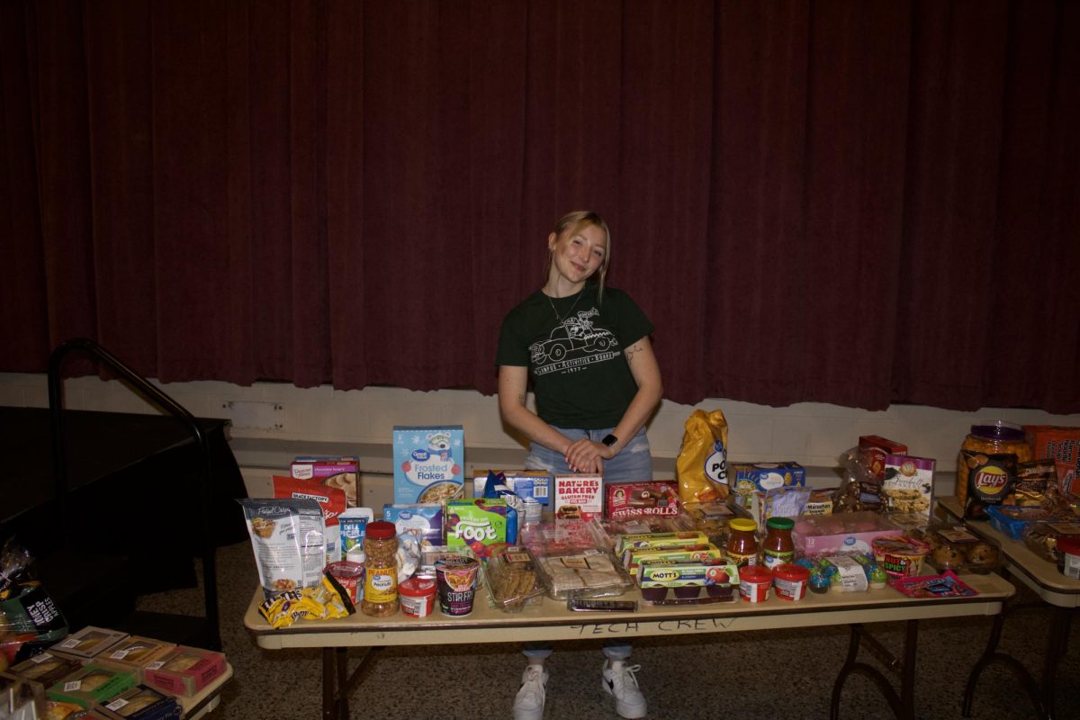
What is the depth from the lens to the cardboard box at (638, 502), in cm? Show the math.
Edge pixels: (605, 502), (678, 498)
Physical size parallel to the image plane ≈ 20.5 cm
Size in pixels = sqrt((678 - 605)^2 + (502 - 498)^2) = 73 px
Focal length ≈ 710 px
Depth = focal length * physical size / size in pixels = 710 * 20.5 / 73 = 199.4 cm
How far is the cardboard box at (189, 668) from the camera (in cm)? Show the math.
Edge pixels: (158, 690), (221, 652)
Physical size parallel to the image plane ≈ 14.2 cm
Size in pixels = sqrt((221 - 158)^2 + (690 - 652)^2) = 74 px
Depth = focal length * physical size / size in pixels = 710 * 14.2 / 74 = 136.2 cm
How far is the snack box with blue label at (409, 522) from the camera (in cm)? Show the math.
Edge pixels: (382, 518), (444, 518)
Physical size parallel to the image plane ≈ 15.4 cm
Size in pixels = 444 - 382 = 62 px
Depth = focal length * physical size / size in pixels = 710 * 15.4 / 62 = 176.4 cm
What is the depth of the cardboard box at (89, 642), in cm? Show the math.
Edge pixels: (50, 648), (128, 634)
Physical size parallel to the image plane ≈ 16.6 cm
Size in pixels = sqrt((128 - 50)^2 + (648 - 634)^2) = 79 px
Depth = focal length * physical size / size in pixels = 710 * 16.6 / 79 = 149.2 cm
